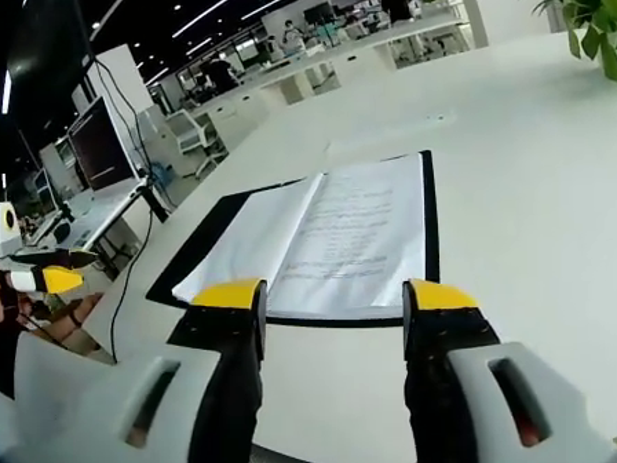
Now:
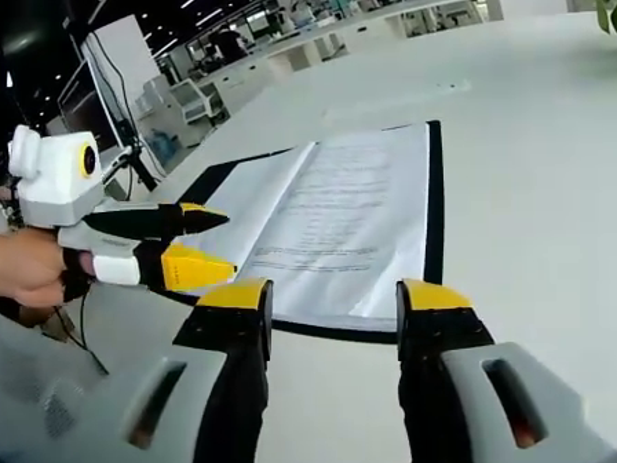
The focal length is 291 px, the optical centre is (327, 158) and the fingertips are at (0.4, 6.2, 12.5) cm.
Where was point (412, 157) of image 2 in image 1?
[409, 183]
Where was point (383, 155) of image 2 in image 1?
[385, 182]
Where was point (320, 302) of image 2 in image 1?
[345, 300]
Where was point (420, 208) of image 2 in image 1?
[419, 225]
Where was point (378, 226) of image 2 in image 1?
[386, 240]
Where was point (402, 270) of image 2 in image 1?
[409, 272]
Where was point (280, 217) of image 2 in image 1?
[302, 238]
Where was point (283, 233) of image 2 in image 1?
[307, 251]
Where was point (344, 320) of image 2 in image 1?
[367, 311]
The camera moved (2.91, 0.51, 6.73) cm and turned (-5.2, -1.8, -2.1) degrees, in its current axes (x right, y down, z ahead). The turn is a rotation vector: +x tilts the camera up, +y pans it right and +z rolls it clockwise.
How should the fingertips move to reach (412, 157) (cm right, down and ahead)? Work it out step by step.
Same point in image 1: (409, 183)
Lens distortion: small
Corrected for the turn = (409, 183) rotated by (5.2, 1.8, 2.1) degrees = (418, 160)
Shift in x = 418 - 412 = 6 px, too small to triangulate
Estimated depth ≈ 34.5 cm
Right of the camera ≈ 10.4 cm
Down from the camera ≈ 0.0 cm
Offset = (right, down, depth) - fingertips = (10.4, 0.0, 34.5) - (0.4, 6.2, 12.5) = (10.0, -6.2, 22.0) cm
Is that point where the fingertips would close? no
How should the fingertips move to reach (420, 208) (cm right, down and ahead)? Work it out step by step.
Same point in image 1: (419, 225)
Lens distortion: small
Corrected for the turn = (419, 225) rotated by (5.2, 1.8, 2.1) degrees = (425, 202)
Shift in y = 202 - 208 = -6 px, too small to triangulate
Estimated depth ≈ 26.4 cm
Right of the camera ≈ 8.9 cm
Down from the camera ≈ 4.8 cm
Offset = (right, down, depth) - fingertips = (8.9, 4.8, 26.4) - (0.4, 6.2, 12.5) = (8.5, -1.4, 13.9) cm
Is that point where the fingertips would close? no
